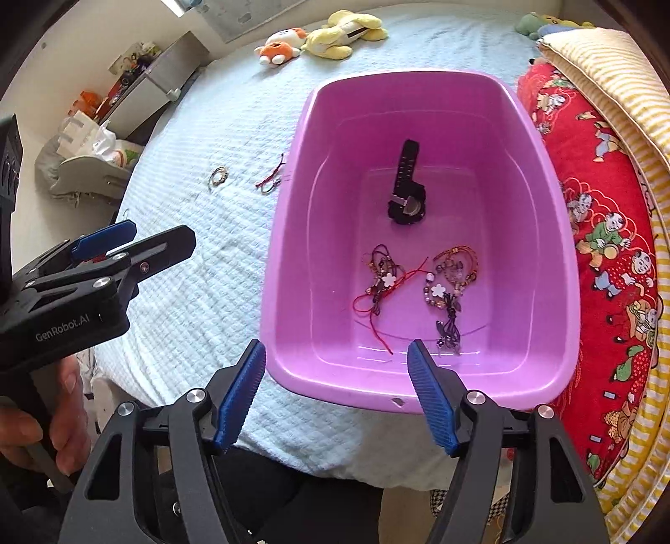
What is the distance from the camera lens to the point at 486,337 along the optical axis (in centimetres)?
30.5

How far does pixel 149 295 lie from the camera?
1.759ft

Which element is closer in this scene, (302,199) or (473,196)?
(302,199)

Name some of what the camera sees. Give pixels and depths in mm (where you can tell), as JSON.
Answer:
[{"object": "small gold bracelet", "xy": [218, 176]}, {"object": "beaded bracelet", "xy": [450, 280]}, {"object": "red patterned cushion", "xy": [603, 234]}, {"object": "red-cord bracelet", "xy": [399, 282]}, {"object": "black watch", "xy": [407, 197], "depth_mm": 320}, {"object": "pink plastic tub", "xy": [289, 234], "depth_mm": 224}]

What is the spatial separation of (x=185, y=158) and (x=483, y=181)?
78.6 centimetres

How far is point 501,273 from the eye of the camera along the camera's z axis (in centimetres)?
28.5

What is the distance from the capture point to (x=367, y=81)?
0.246 meters

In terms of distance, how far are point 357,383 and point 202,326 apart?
389mm

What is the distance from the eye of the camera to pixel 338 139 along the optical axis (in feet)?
1.033

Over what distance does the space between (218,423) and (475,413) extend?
8.2cm

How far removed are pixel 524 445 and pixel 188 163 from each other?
853mm

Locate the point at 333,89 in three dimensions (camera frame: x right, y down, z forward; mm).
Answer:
(-4, -250, 258)

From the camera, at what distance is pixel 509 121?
19.5 centimetres

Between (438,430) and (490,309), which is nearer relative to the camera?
(438,430)

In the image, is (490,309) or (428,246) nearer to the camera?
(490,309)

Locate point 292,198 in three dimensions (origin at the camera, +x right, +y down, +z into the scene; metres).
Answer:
(-0.041, -0.080, 0.225)

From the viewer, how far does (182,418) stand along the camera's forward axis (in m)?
0.061

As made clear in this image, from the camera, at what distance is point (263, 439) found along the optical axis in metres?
0.363
